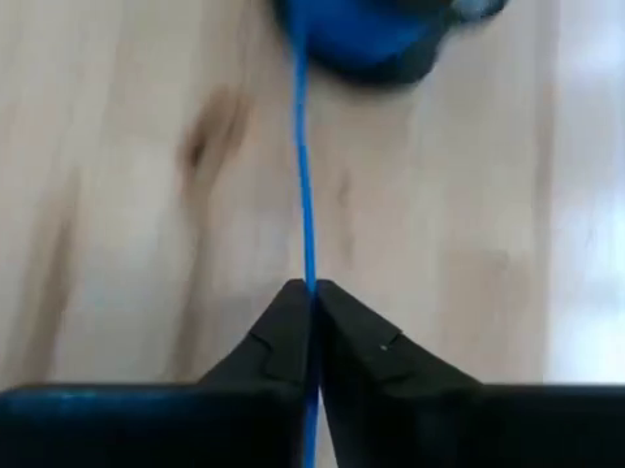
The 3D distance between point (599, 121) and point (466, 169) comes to 8.7 cm.
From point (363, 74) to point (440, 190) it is 4.9 cm.
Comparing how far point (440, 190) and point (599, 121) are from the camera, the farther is point (599, 121).
